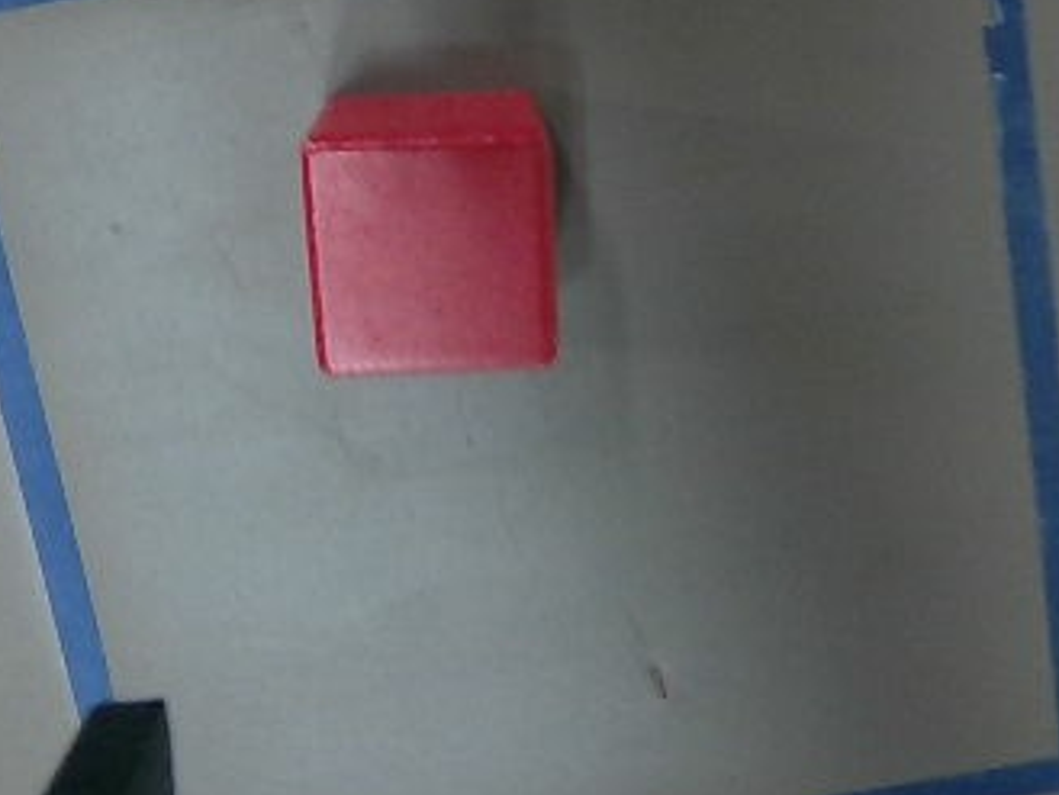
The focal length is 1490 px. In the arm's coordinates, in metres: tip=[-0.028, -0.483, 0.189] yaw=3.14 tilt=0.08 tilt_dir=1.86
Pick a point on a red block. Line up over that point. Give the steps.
Red block: at (432, 185)
Going straight down, the gripper lands at: (552, 345)
Offset right in the image ≈ -0.023 m
Offset up in the image ≈ 0.034 m
Image right, in the arm's axes = (cos(yaw), sin(yaw)) = (cos(3.14), sin(3.14)) = (-1.000, 0.002)
Image up, in the arm's axes = (-sin(yaw), cos(yaw)) = (-0.002, -1.000)
Move = offset right × image right + offset up × image up = -0.023 × (-1.000, 0.002) + 0.034 × (-0.002, -1.000) = (0.023, -0.034) m
Goal = tip + move = (-0.028, -0.483) + (0.023, -0.034) = (-0.005, -0.517) m
Length of the move = √(0.023² + (-0.034)²) = 0.041 m
Lined up already (within 0.02 m)? 0.041 ≥ 0.02, so no
